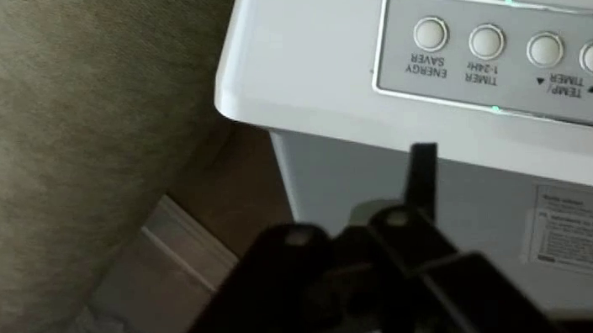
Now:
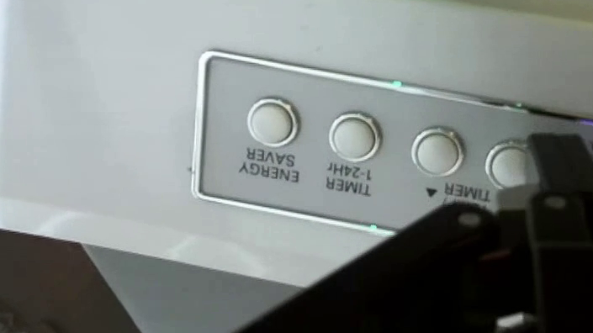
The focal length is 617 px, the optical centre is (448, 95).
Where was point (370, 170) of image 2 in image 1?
[497, 66]
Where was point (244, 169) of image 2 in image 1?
[409, 69]
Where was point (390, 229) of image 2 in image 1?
[508, 110]
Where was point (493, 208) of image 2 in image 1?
[585, 90]
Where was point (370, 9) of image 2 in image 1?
out of view
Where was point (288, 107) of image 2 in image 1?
[441, 22]
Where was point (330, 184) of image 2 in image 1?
[468, 78]
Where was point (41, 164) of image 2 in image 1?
[270, 72]
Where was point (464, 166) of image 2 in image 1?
[564, 59]
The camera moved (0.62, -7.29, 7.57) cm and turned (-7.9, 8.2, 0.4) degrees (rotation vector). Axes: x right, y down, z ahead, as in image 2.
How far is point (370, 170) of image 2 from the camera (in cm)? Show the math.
In image 1: (497, 66)
Lens distortion: small
With the camera's turn undone = (497, 66) rotated by (7.9, -8.2, -0.4) degrees = (408, -20)
Shift in y = -20 - 170 = -190 px
Pixels from centre = -20 - 95 = -115 px
Depth = (focal length * move down - pixels from centre * move ahead) / shift = (617 * (-7.29) - (-115) * 7.57) / (-190) = (-4497.93 - (-870.55)) / (-190) = -3627.38 / (-190) = 19.1 cm
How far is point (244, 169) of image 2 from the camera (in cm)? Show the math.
In image 1: (409, 69)
Lens distortion: small
With the camera's turn undone = (409, 69) rotated by (7.9, -8.2, -0.4) degrees = (317, -18)
Shift in y = -18 - 169 = -187 px
Pixels from centre = -18 - 95 = -113 px
Depth = (focal length * move down - pixels from centre * move ahead) / shift = (617 * (-7.29) - (-113) * 7.57) / (-187) = (-4497.93 - (-855.41)) / (-187) = -3642.52 / (-187) = 19.5 cm
